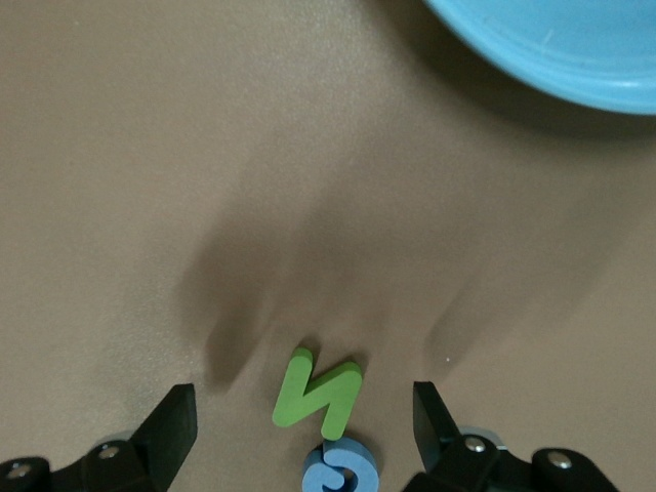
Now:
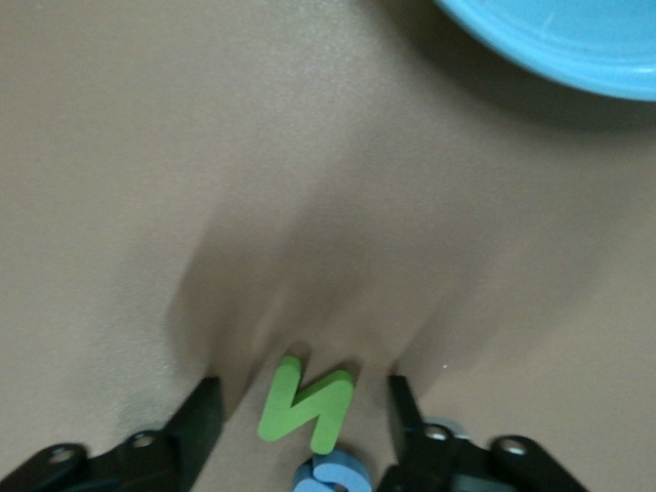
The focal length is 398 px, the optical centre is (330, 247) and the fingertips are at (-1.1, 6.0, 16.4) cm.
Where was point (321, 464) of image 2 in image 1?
[330, 450]
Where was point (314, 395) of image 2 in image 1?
[324, 385]
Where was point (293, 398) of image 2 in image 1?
[305, 387]
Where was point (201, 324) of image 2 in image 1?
[218, 317]
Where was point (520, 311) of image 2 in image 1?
[520, 308]
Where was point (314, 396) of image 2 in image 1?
[324, 385]
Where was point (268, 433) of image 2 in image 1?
[281, 419]
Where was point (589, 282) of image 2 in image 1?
[587, 281]
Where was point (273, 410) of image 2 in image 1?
[286, 398]
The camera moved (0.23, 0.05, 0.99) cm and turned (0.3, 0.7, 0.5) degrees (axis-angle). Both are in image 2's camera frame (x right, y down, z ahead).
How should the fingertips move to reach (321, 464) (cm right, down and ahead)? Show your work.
In image 1: (330, 450)
Lens distortion: small, but there's too little parallax to triangulate reliably
Depth ≈ 15.2 cm
Right of the camera = (x - centre x) · depth / focal length = (321 - 330) · 15.2 / 398 = -0.3 cm
Down from the camera = (y - centre y) · depth / focal length = (464 - 247) · 15.2 / 398 = 8.3 cm
From the fingertips = (right, down, depth) - fingertips = (-0.3, 8.3, 15.2) - (-1.1, 6.0, 16.4) = (0.8, 2.3, -1.2) cm
Would closing now pinch that exact spot? no
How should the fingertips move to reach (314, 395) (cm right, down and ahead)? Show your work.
In image 1: (324, 385)
Lens distortion: small
Corrected for the turn = (324, 385) rotated by (-0.3, -0.7, -0.5) degrees = (320, 387)
Shift in y = 387 - 395 = -8 px, too small to triangulate
Depth ≈ 14.6 cm
Right of the camera = (x - centre x) · depth / focal length = (314 - 330) · 14.6 / 398 = -0.6 cm
Down from the camera = (y - centre y) · depth / focal length = (395 - 247) · 14.6 / 398 = 5.4 cm
From the fingertips = (right, down, depth) - fingertips = (-0.6, 5.4, 14.6) - (-1.1, 6.0, 16.4) = (0.5, -0.6, -1.8) cm
Would closing now pinch that exact spot? yes
